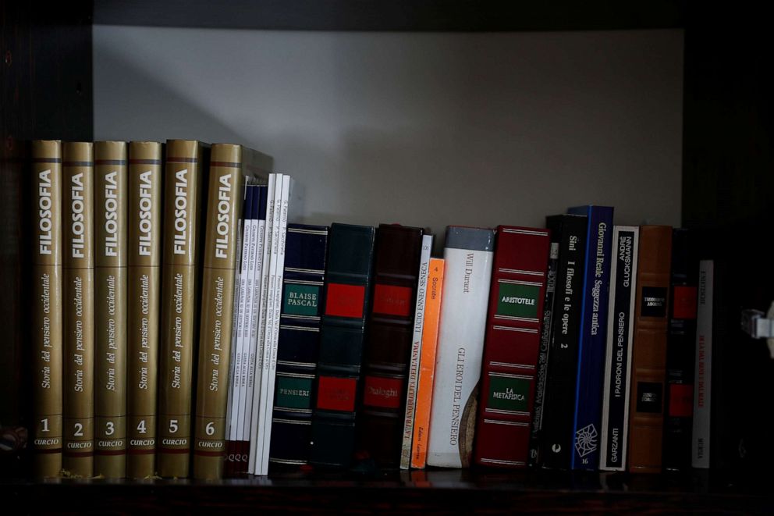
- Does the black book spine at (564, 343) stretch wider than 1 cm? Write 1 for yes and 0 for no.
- 1
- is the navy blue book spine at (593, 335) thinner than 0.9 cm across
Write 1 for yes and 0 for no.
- 0
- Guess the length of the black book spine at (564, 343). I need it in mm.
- I make the black book spine at (564, 343) about 223 mm.
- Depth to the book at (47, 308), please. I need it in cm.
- About 69.5 cm.
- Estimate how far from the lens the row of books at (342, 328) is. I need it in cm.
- It's roughly 72.7 cm from the lens.
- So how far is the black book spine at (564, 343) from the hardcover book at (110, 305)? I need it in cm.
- Roughly 38.9 cm in a straight line.
